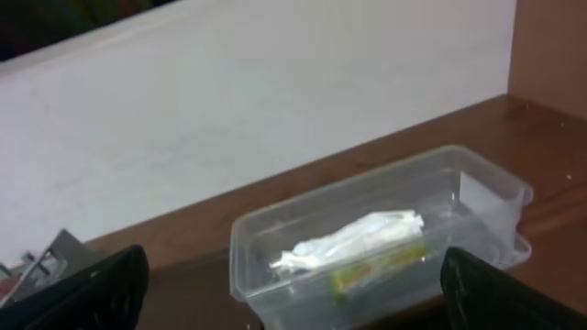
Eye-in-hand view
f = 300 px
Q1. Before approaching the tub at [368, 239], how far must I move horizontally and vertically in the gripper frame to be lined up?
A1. right: 10.2 cm / down: 18.7 cm

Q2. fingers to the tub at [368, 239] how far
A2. 32.8 cm

